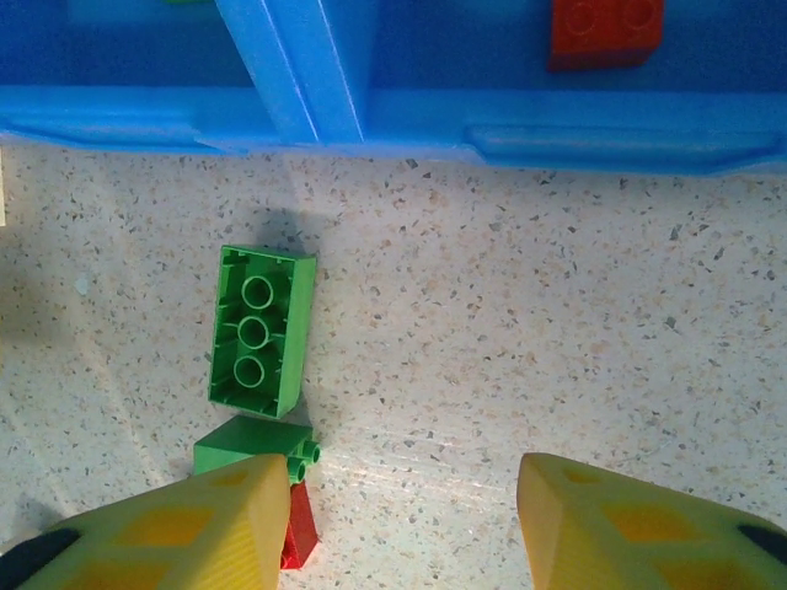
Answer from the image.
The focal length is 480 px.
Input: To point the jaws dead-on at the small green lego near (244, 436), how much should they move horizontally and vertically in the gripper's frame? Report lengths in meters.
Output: 0.064 m left, 0.065 m down.
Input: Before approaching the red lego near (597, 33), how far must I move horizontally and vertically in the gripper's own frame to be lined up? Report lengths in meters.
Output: 0.059 m right, 0.081 m up.
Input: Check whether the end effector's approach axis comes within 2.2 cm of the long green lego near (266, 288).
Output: No.
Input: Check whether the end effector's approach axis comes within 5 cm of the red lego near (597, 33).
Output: No.
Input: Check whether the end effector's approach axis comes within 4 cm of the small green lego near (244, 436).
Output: No.
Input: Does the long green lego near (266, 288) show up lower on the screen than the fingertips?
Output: No.
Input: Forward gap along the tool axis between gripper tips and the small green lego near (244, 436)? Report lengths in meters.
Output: Around 0.083 m.
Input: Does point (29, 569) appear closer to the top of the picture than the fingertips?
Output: No.
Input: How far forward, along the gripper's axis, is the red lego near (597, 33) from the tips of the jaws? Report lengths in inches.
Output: Around 3.9 in.
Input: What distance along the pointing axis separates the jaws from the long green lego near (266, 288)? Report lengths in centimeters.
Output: Around 10.3 cm.
